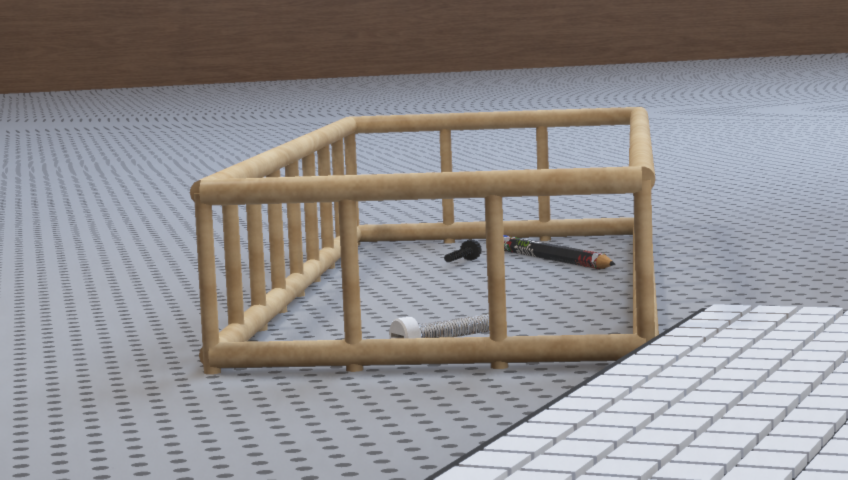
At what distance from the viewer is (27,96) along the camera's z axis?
11.937ft

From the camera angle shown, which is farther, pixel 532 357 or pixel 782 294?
pixel 782 294

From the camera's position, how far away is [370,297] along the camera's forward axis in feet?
3.16

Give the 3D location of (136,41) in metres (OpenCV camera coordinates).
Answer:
(-0.587, -0.405, 3.854)

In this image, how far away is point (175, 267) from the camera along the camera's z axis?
110.6 centimetres

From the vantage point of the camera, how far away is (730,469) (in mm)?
531

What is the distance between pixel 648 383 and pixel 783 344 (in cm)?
8.3

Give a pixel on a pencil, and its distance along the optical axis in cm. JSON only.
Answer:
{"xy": [557, 253], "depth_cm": 105.7}

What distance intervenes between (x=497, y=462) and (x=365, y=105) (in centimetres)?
228.9

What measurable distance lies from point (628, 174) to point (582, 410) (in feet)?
0.55

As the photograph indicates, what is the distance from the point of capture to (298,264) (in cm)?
97.2

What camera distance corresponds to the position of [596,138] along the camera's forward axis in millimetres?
1973

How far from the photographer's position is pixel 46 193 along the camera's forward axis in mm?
1607

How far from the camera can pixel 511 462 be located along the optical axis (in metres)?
0.54

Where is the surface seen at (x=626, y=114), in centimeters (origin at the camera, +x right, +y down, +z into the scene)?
(12.2, -7.6, 114.1)

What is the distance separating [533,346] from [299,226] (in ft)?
0.80

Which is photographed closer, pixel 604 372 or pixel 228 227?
pixel 604 372

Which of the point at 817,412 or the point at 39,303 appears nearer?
the point at 817,412
